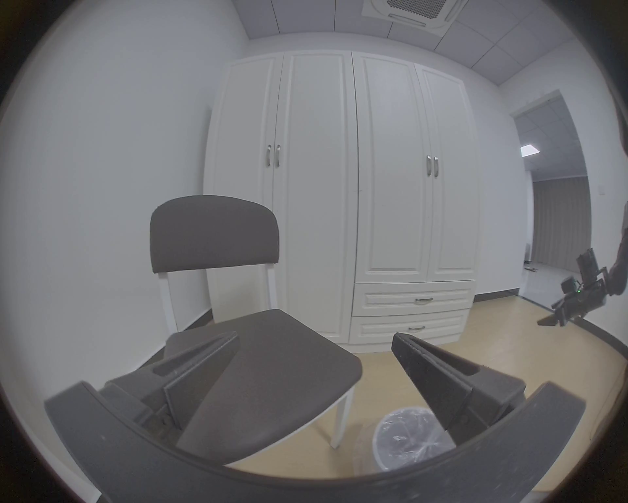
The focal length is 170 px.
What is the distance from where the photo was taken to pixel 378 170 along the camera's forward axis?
72.2cm

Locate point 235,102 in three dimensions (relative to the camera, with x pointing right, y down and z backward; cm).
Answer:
(-42.2, -81.5, -68.9)

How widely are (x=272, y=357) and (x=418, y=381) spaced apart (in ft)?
1.12

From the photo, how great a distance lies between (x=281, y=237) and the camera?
2.610 ft

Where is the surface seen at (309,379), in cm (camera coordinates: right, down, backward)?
(-0.6, 23.8, -27.3)

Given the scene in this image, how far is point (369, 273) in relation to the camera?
79.7 centimetres

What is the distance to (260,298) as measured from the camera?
0.84 m

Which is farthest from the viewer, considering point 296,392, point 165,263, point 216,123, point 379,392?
point 216,123

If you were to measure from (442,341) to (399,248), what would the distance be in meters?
0.72

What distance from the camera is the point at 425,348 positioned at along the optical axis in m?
0.07

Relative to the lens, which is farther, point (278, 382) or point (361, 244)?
point (361, 244)

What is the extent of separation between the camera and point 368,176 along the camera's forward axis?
2.395ft

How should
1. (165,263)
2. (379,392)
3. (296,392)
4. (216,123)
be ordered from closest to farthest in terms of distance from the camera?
(296,392) → (165,263) → (379,392) → (216,123)

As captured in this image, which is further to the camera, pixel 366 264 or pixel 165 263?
pixel 366 264

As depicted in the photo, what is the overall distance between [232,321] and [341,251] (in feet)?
1.79

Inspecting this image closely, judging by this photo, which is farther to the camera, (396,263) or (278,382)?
(396,263)

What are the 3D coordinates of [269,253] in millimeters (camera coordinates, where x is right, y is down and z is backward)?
(-144, 5, -548)

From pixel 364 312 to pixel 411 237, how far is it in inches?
17.63

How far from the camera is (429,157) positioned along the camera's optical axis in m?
0.69

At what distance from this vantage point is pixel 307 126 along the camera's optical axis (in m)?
0.70

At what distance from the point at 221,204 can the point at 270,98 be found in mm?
706

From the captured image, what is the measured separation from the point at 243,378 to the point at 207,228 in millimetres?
369

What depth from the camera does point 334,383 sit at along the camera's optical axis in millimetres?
263
